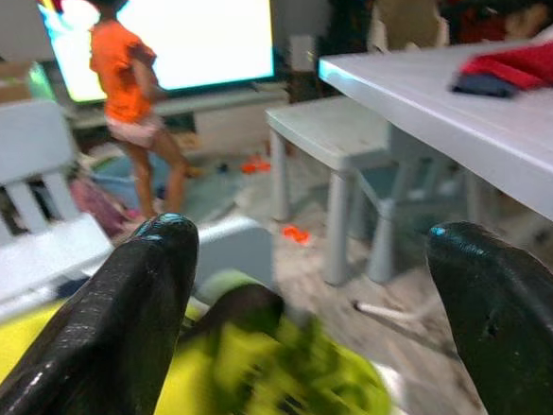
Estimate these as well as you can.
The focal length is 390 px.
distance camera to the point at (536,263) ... 7.0 cm
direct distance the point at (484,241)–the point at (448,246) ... 1.1 cm
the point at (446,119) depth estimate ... 45.2 cm
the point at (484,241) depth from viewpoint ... 8.0 cm
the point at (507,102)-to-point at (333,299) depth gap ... 65.6 cm
